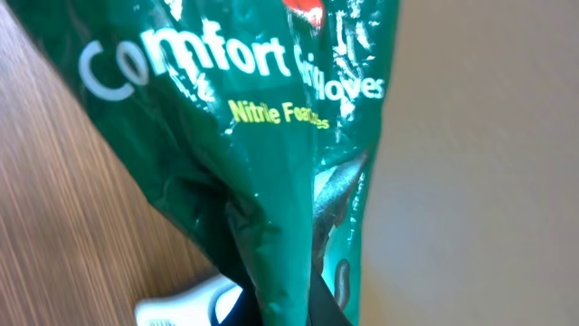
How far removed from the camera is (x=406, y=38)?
0.230 m

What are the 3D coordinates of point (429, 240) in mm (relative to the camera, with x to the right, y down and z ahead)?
(119, 66, 244)

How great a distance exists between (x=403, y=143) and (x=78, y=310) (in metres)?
0.273

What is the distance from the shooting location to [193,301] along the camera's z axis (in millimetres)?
222

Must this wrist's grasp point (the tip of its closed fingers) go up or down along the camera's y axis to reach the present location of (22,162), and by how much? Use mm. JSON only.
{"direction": "up", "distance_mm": 34}

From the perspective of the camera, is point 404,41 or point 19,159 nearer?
point 19,159

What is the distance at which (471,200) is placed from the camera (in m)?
0.221

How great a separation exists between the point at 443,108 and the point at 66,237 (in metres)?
0.294

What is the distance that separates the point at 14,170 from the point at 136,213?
0.278 feet

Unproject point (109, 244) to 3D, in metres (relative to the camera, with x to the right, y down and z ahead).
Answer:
(-0.138, 0.064, 0.228)

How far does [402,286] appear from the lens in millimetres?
266

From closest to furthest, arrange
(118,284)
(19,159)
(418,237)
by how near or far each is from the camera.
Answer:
(19,159) < (118,284) < (418,237)

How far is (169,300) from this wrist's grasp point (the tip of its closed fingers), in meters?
0.202

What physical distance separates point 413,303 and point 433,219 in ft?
0.276

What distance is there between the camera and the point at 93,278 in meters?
0.214

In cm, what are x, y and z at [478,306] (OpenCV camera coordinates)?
(15.3, 11.5, 23.2)

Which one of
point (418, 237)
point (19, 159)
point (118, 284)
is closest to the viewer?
point (19, 159)

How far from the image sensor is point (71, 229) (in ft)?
0.688

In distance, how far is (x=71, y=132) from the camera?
0.728ft

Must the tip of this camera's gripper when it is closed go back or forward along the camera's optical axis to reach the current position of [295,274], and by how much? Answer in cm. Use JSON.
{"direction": "back", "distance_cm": 3.9}

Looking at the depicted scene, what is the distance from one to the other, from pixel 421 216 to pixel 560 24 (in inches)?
6.34

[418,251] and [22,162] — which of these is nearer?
[22,162]

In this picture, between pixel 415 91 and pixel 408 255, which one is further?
pixel 408 255

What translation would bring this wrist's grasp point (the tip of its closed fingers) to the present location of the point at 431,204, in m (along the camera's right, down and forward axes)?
(0.118, -0.001, 0.143)

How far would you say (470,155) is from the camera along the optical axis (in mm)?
219

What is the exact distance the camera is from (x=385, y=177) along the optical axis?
25.5 cm
